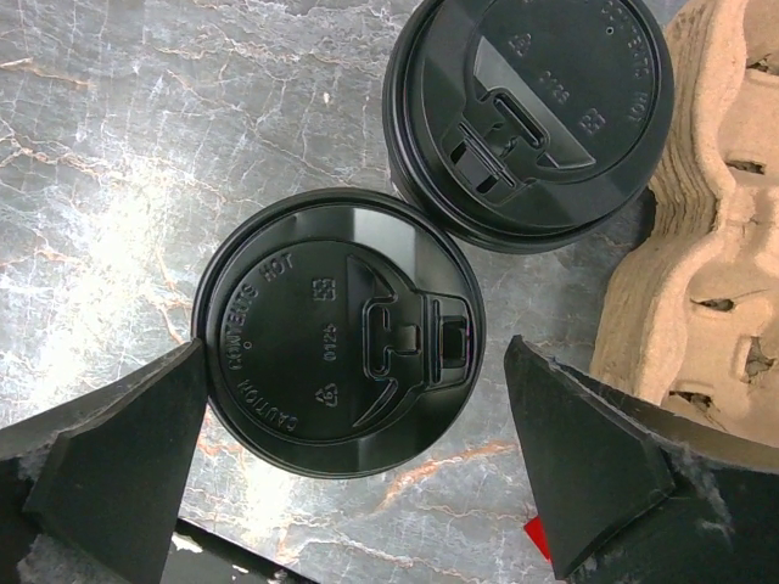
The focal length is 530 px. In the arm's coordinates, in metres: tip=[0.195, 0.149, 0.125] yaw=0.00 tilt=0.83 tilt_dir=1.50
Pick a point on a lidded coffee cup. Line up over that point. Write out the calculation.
Lidded coffee cup: at (301, 292)
Going straight down, the gripper lands at: (356, 352)
Error right in the image: about -0.015 m
Error up in the image: about 0.017 m
Image right, in the arm's axes = (cos(yaw), sin(yaw)) = (cos(0.00), sin(0.00)) = (1.000, 0.000)
Image up, in the arm's axes = (-sin(yaw), cos(yaw)) = (0.000, 1.000)
Move = error right * image right + error up * image up = -0.015 * (1.000, 0.000) + 0.017 * (0.000, 1.000) = (-0.015, 0.017) m
Goal = tip + move = (0.195, 0.149) + (-0.015, 0.017) = (0.180, 0.166) m
Distance to move = sqrt((-0.015)^2 + 0.017^2) = 0.023 m
Lined up already (within 0.02 m)? 0.023 >= 0.02, so no
